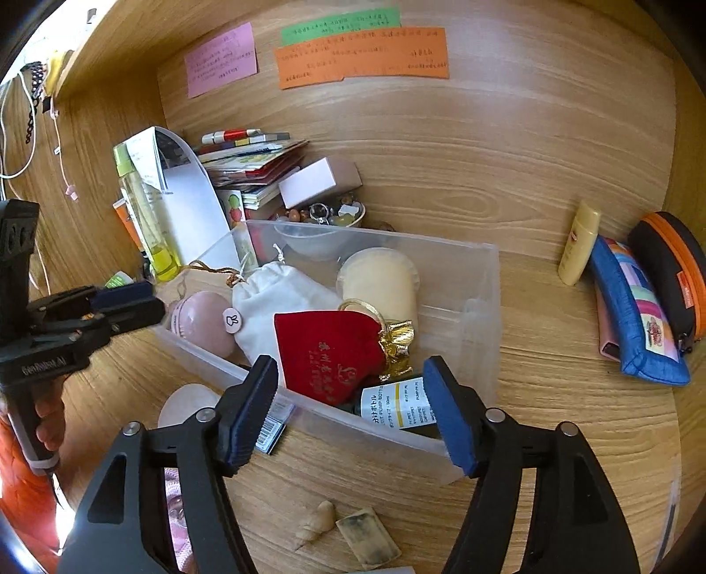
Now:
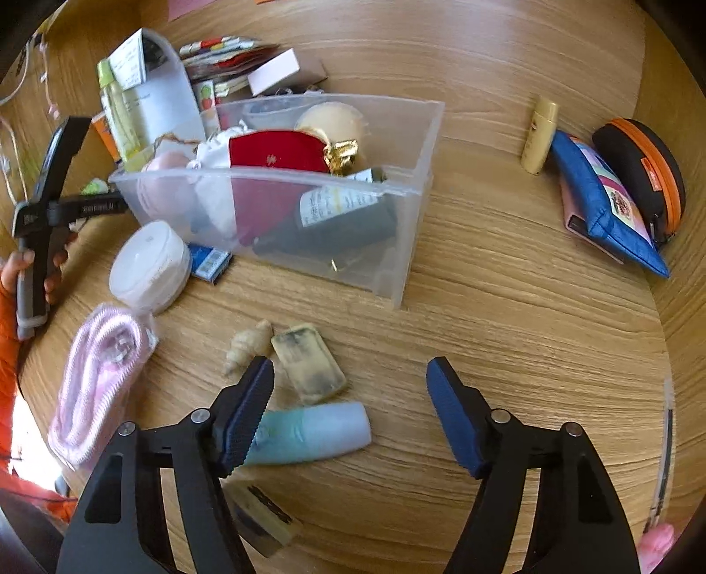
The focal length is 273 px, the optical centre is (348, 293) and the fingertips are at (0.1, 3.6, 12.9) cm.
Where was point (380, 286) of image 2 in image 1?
[430, 467]
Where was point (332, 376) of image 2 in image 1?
[389, 551]
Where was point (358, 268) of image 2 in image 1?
[411, 453]
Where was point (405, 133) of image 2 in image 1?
[456, 278]
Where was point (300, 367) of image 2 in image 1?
[363, 545]
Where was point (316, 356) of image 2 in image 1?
[376, 537]
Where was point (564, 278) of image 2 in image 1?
[594, 418]
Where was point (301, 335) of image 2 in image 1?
[362, 520]
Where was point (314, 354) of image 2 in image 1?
[374, 536]
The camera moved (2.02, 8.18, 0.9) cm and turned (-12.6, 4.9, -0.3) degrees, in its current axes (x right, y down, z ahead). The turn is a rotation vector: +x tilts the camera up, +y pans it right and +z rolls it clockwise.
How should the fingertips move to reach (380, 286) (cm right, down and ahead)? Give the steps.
Match in image 1: (430, 467)
Lens distortion: too large to triangulate
Depth by eye ≈ 15.1 cm
Right of the camera = (x − centre x) × depth / focal length = (380 − 348) × 15.1 / 273 = 1.8 cm
Down from the camera = (y − centre y) × depth / focal length = (286 − 293) × 15.1 / 273 = -0.4 cm
Offset = (right, down, depth) − fingertips = (1.8, -0.4, 15.1) − (0.1, 3.6, 12.9) = (1.7, -4.0, 2.2) cm
If I closed now, would that point be between the fingertips? no
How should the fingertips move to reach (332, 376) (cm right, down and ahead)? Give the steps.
Match in image 1: (389, 551)
Lens distortion: too large to triangulate
Depth by eye ≈ 12.3 cm
Right of the camera ≈ -0.8 cm
Down from the camera ≈ 3.9 cm
Offset = (right, down, depth) − fingertips = (-0.8, 3.9, 12.3) − (0.1, 3.6, 12.9) = (-0.9, 0.3, -0.6) cm
If I closed now, would that point be between the fingertips? yes
